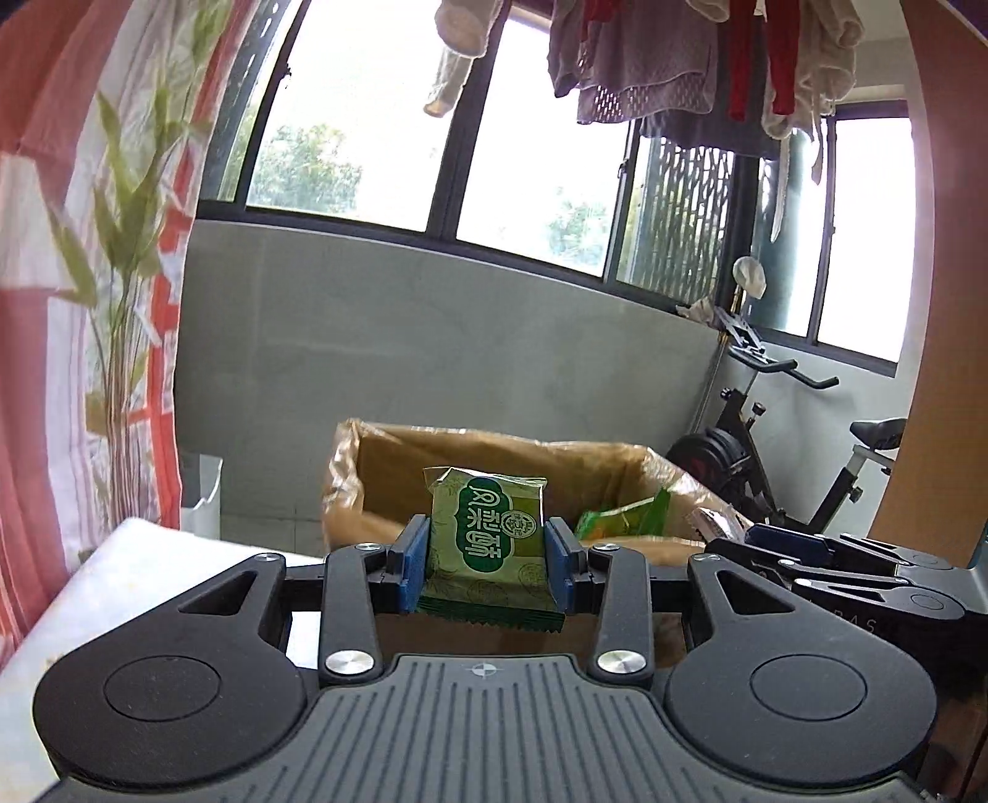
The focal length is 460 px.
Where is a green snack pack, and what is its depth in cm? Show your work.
Position in the image: (485, 572)
Edge pixels: (491, 623), (497, 475)
Size in the image = sqrt((497 - 491)^2 + (623 - 475)^2) = 148 px
Physical size: about 4.7 cm
Distance from the camera = focal length * physical size / size in the image = 460 * 4.7 / 148 = 14.6 cm
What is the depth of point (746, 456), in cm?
156.3
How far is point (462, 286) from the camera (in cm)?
154.8
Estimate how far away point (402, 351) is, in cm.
154.1
